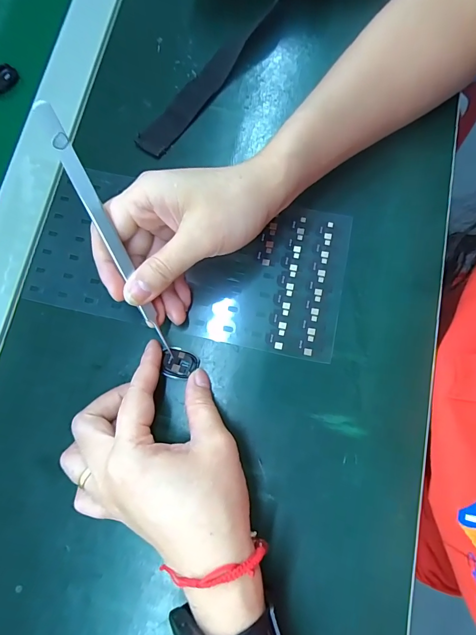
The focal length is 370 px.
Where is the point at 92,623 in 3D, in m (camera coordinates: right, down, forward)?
(-0.089, 0.188, 0.226)

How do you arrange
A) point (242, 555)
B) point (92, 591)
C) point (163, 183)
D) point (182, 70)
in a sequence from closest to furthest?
1. point (242, 555)
2. point (163, 183)
3. point (92, 591)
4. point (182, 70)

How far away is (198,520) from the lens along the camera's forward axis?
0.180 m

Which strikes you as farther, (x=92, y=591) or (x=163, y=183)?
(x=92, y=591)

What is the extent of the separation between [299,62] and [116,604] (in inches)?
16.60

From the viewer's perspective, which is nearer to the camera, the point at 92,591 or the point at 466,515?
the point at 466,515

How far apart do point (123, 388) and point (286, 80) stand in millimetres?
278

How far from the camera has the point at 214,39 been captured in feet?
1.047

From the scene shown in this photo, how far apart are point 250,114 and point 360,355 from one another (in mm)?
211

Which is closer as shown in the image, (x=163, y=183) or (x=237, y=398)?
(x=163, y=183)

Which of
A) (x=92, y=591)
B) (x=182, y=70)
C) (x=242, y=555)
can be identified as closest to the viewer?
(x=242, y=555)

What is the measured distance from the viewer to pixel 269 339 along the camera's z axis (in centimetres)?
26.0

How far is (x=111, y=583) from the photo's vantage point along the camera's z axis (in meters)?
0.232

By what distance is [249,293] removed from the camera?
0.267 meters

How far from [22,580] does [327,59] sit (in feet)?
1.471

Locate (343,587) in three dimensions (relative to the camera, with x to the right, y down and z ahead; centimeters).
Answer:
(6.5, 16.7, 22.7)

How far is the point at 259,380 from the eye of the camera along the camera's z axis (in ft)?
0.836

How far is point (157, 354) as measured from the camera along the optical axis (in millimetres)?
245

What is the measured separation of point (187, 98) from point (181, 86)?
0.061ft

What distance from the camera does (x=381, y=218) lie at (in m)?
0.280

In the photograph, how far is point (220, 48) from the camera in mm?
316

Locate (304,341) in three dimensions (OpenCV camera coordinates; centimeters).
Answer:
(4.7, 1.7, 25.8)

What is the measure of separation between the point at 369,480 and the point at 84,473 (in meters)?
0.177
